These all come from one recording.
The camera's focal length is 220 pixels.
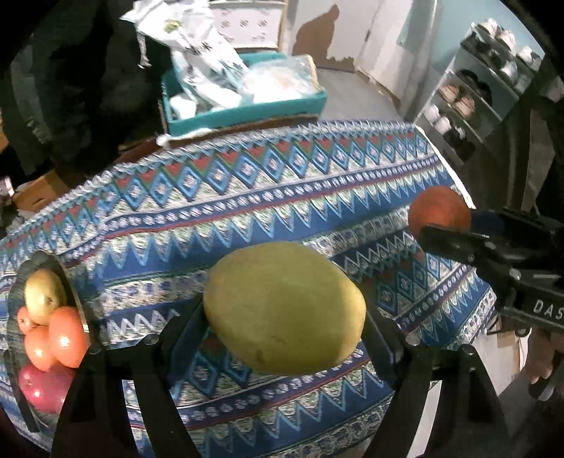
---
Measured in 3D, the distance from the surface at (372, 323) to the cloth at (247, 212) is 7.6 inches.
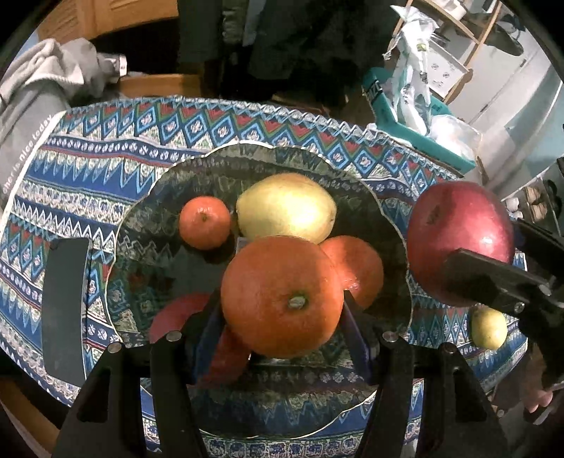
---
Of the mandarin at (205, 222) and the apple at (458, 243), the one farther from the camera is the mandarin.
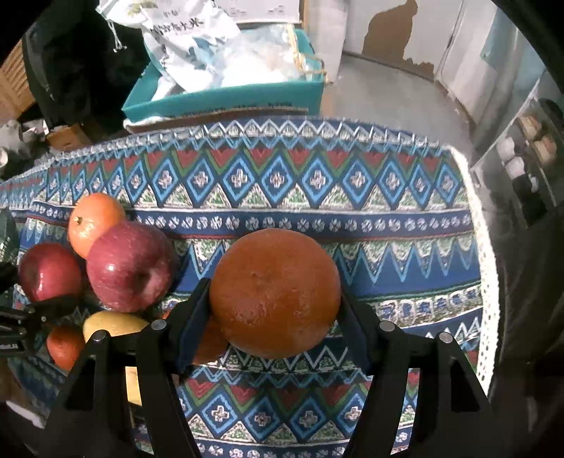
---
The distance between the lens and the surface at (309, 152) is 7.6 inches.
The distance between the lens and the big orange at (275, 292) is 3.3 inches.
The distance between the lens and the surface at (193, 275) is 6.7 inches.
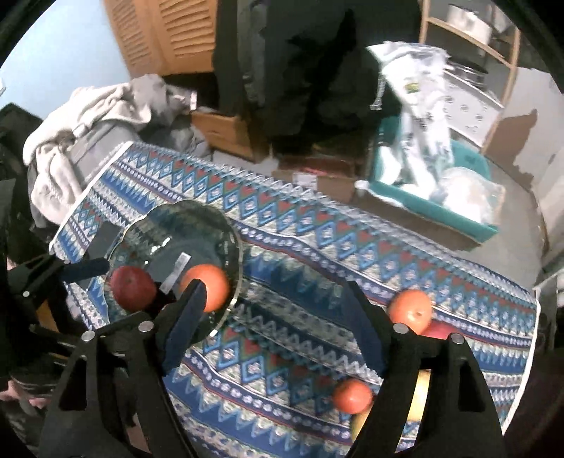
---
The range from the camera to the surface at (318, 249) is 11.6 inches.
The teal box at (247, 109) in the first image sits 14.0 inches from the camera.
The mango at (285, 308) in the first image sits 3.1 inches from the camera.
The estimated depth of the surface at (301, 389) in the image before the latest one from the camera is 5.3 inches.
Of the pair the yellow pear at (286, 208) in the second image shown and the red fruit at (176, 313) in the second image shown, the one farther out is the yellow pear.
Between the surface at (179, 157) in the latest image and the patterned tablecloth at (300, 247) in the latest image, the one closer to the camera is the patterned tablecloth at (300, 247) in the latest image.
